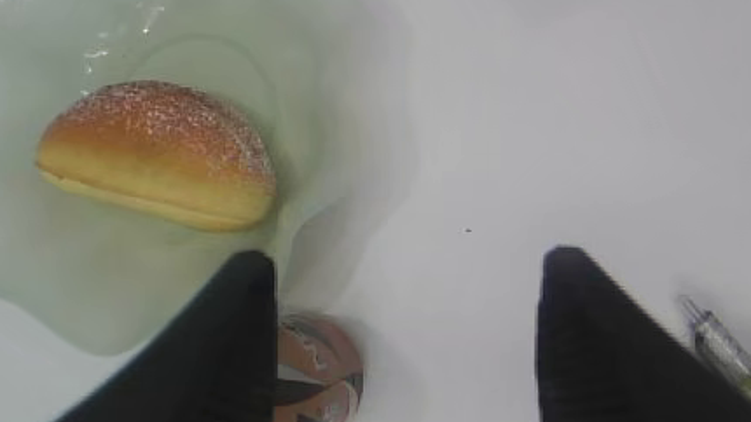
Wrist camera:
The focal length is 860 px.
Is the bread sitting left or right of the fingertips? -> left
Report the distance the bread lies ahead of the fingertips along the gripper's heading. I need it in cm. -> 24.0 cm
